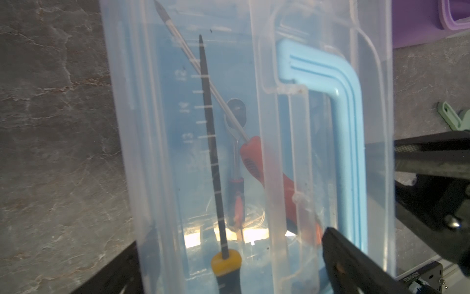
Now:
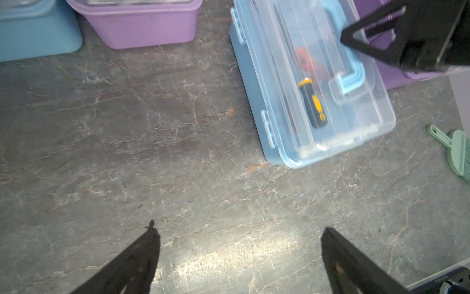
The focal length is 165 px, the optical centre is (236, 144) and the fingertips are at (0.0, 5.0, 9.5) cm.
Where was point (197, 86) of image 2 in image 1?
[68, 13]
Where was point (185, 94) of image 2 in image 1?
[43, 29]
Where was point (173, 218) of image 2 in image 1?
[36, 252]
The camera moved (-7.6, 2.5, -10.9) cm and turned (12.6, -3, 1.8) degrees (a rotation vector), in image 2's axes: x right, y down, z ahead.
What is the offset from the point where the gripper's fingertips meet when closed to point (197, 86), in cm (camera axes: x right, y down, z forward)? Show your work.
Match in image 1: (68, 13)
Lens distortion: small
Corrected for the turn = (68, 13) rotated by (-12.6, 3, -1.8) degrees = (101, 72)
Disparity in x = 101 - 197 = -96 px
Pixels from centre = 101 - 236 = -135 px
Depth = (focal length * move right - pixels from centre * move ahead) / disparity = (165 * (-7.6) - (-135) * (-10.9)) / (-96) = (-1254 - 1471.5) / (-96) = -2725.5 / (-96) = 28.4 cm
Right of the camera ≈ -6.7 cm
Down from the camera ≈ -9.4 cm
From the fingertips = (right, down, depth) - fingertips = (-6.7, -9.4, 28.4) - (0.0, 5.0, 9.5) = (-6.7, -14.4, 18.9) cm
Between the fingers? no
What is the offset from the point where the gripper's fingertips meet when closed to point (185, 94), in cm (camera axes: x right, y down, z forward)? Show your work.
Match in image 1: (43, 29)
Lens distortion: small
Corrected for the turn = (43, 29) rotated by (-12.6, 3, -1.8) degrees = (79, 86)
Disparity in x = 79 - 185 = -106 px
Pixels from centre = 79 - 236 = -157 px
Depth = (focal length * move right - pixels from centre * move ahead) / disparity = (165 * (-7.6) - (-157) * (-10.9)) / (-106) = (-1254 - 1711.3) / (-106) = -2965.3 / (-106) = 28.0 cm
Right of the camera ≈ -8.5 cm
Down from the camera ≈ -8.0 cm
From the fingertips = (right, down, depth) - fingertips = (-8.5, -8.0, 28.0) - (0.0, 5.0, 9.5) = (-8.5, -13.0, 18.5) cm
Between the fingers? no
